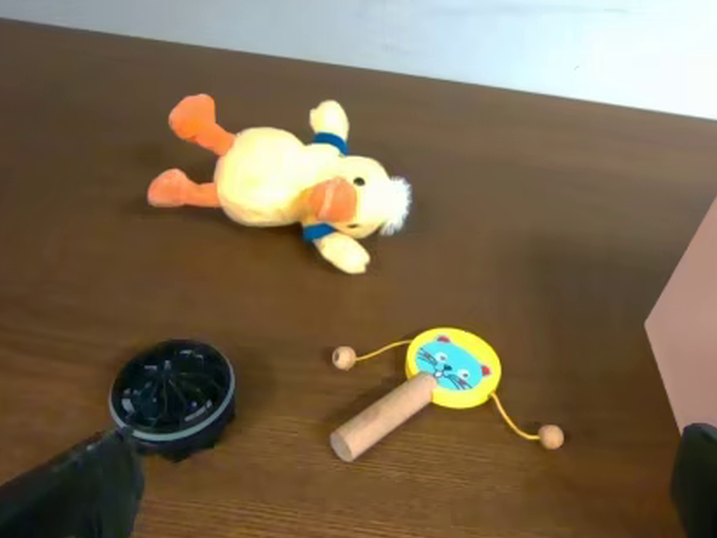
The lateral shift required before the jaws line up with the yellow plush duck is 73 mm to the left.
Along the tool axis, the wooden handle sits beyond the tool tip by 122 mm.
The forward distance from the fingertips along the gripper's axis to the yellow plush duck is 251 mm.
